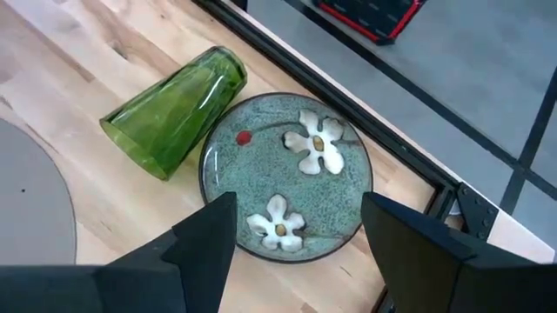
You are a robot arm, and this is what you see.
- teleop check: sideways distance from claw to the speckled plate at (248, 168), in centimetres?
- Just about 4.6 centimetres to the left.
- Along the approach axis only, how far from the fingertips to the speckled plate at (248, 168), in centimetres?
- Close to 22.6 centimetres.
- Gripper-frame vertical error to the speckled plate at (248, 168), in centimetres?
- You'd move 8.0 centimetres down.
